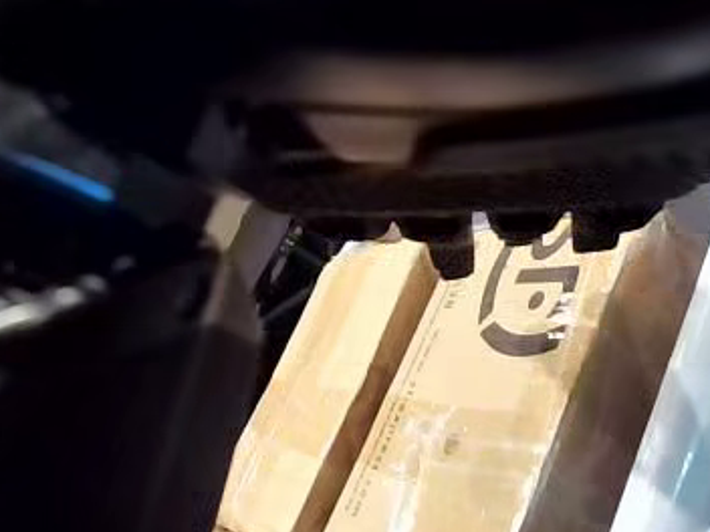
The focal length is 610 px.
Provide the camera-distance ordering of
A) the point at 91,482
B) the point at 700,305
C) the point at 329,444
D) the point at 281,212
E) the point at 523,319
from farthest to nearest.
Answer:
the point at 329,444
the point at 523,319
the point at 700,305
the point at 281,212
the point at 91,482

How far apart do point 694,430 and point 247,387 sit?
0.156 meters

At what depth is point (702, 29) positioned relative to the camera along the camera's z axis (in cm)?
4.9

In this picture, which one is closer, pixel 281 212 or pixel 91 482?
pixel 91 482

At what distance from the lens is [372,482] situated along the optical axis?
0.889 ft

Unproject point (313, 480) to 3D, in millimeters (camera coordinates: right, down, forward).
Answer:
(-22, 114, 315)

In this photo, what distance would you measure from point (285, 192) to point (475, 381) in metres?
0.194

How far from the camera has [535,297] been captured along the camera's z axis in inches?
9.67

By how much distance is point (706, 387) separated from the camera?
17.3 centimetres

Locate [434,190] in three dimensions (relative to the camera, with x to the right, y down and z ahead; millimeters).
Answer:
(9, -9, 72)

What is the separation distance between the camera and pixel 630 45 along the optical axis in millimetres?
51

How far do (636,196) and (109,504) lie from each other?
0.213ft

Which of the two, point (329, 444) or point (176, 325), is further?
point (329, 444)

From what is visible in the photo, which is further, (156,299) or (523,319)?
(523,319)

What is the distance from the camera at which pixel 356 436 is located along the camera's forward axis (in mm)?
320

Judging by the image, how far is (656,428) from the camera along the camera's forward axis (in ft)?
0.565

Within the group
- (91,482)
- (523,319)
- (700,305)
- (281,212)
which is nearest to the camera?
(91,482)

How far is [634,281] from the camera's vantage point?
21.3cm

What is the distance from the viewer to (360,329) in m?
0.375

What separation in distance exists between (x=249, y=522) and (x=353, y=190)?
12.63 inches

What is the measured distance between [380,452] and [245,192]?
23.1cm

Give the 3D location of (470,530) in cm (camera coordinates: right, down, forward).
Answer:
(4.0, 9.4, 20.3)
